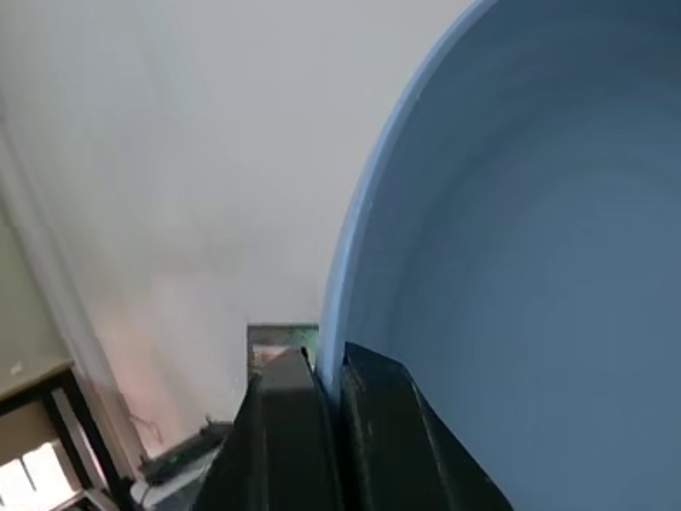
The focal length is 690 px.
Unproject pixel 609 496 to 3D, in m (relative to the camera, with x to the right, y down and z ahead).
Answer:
(0.055, 0.050, 0.145)

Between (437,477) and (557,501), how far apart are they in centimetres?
7.9

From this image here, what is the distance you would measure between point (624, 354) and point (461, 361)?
0.04m

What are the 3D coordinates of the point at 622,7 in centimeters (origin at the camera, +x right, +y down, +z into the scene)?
(5.4, -4.8, 14.3)

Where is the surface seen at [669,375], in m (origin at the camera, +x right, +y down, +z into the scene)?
(0.071, 0.027, 0.157)

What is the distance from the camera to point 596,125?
15.3 centimetres

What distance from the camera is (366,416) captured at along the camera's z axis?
7.5cm

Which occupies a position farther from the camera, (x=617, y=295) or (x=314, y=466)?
(x=617, y=295)

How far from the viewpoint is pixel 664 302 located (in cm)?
16.0

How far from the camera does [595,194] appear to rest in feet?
0.50

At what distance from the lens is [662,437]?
0.15 meters

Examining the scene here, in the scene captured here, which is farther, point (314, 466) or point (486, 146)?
point (486, 146)

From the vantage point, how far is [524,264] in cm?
14.1

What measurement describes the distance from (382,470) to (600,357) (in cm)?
9.3

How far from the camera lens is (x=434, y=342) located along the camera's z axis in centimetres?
12.6

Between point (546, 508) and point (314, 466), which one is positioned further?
point (546, 508)

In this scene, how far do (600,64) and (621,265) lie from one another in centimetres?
4.2

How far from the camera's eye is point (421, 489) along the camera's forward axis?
0.223 feet

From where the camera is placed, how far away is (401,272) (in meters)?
0.12

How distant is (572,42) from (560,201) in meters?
0.03

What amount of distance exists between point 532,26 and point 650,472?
0.311 feet
